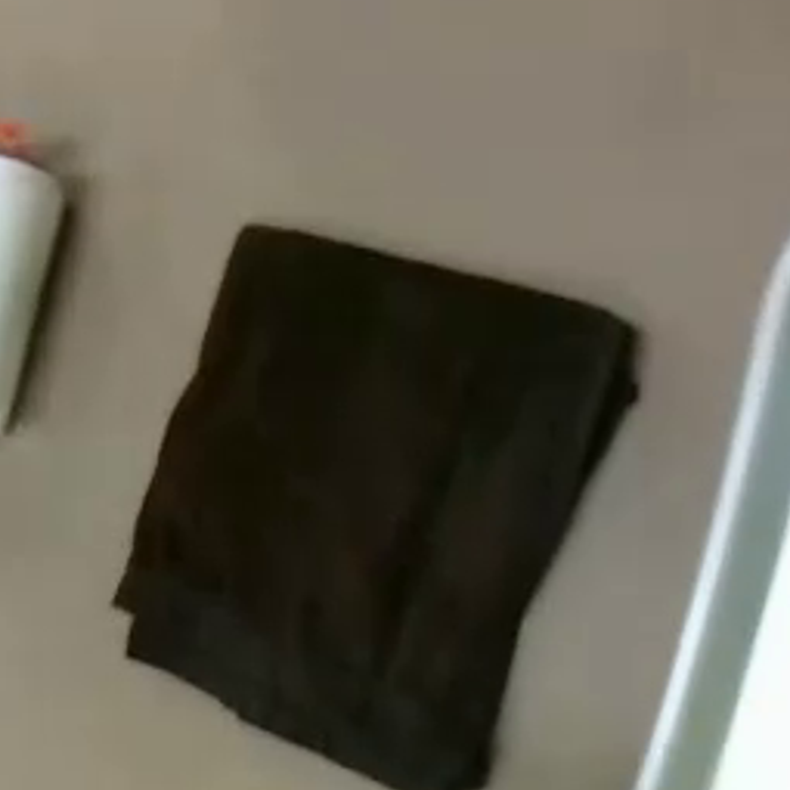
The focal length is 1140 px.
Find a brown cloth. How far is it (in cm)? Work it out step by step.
Location: (388, 435)
Opposite edges: (274, 732), (453, 273)
Span in pixels = sqrt((453 - 274)**2 + (732 - 273)**2) = 493 px
Real span ~ 16.5 cm
Distance = focal length * real span / span in pixels = 1140 * 16.5 / 493 = 38.2 cm
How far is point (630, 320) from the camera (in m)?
0.333
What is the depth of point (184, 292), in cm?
43.4
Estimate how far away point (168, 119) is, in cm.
44.4
